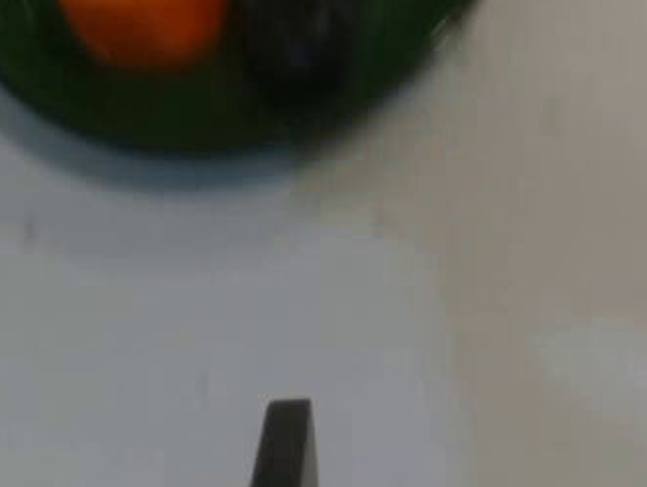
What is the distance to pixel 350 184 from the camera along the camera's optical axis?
430 mm

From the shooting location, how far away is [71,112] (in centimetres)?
42.8

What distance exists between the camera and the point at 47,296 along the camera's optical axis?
0.433 meters

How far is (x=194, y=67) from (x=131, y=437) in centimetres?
14.1

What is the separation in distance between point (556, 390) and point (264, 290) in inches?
4.22

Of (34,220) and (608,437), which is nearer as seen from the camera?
(608,437)

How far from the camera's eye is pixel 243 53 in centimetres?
43.9

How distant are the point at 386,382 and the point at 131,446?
9.0 centimetres

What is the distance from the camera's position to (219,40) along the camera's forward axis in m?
0.455

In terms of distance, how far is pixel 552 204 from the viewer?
1.369ft

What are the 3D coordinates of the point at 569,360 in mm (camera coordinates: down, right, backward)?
(40, 83, -399)

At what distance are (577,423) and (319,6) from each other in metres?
0.169

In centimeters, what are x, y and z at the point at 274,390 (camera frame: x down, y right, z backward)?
(5.1, -1.7, -40.9)

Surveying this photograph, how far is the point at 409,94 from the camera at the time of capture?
43.9 centimetres

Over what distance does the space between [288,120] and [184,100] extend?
51 millimetres

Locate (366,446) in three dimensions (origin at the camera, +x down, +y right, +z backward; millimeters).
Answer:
(69, 15, -399)

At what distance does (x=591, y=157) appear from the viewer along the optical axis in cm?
42.1

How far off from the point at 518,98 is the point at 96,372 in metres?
0.181

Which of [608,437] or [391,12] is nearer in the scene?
[608,437]

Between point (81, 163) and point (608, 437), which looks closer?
point (608, 437)

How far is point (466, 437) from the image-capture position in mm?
396
